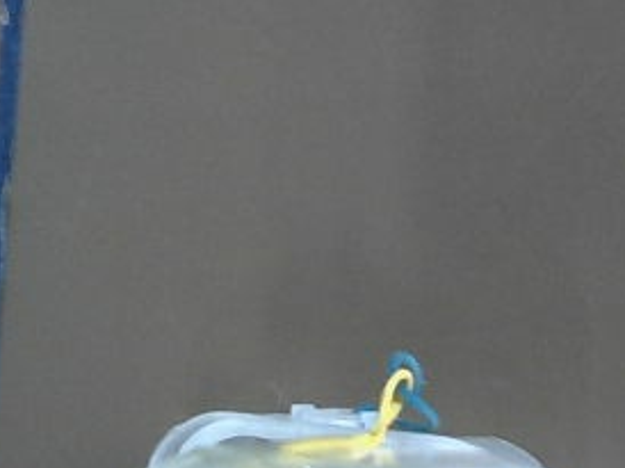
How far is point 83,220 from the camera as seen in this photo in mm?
338

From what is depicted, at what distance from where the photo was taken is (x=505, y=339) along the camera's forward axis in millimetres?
270

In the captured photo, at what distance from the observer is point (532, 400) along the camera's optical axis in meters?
0.265

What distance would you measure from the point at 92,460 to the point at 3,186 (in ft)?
0.316

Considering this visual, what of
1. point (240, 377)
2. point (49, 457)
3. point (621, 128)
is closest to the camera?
point (621, 128)

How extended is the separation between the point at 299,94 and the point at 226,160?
30mm

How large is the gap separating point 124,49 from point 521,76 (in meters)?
0.132

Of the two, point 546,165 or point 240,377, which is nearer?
point 546,165

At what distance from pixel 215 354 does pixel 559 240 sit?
10.7 centimetres

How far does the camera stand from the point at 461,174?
0.281 metres

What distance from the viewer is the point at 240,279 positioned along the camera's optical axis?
1.013ft

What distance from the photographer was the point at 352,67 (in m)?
0.299

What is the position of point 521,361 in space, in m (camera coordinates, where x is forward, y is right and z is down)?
(0.267, 0.053, 0.033)

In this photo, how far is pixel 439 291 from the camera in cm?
28.0

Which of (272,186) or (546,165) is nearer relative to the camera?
(546,165)

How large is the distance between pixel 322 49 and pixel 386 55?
21mm

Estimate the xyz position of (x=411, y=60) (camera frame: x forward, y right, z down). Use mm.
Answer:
(291, 28, -48)

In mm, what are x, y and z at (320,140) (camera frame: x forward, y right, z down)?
(302, 2, -27)

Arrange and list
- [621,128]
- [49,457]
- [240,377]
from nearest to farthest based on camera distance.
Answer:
[621,128]
[240,377]
[49,457]

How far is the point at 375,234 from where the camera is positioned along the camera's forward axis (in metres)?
0.290

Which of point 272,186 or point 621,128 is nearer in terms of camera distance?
point 621,128

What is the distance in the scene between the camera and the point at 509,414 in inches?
10.51

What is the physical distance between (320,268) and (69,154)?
3.91 inches
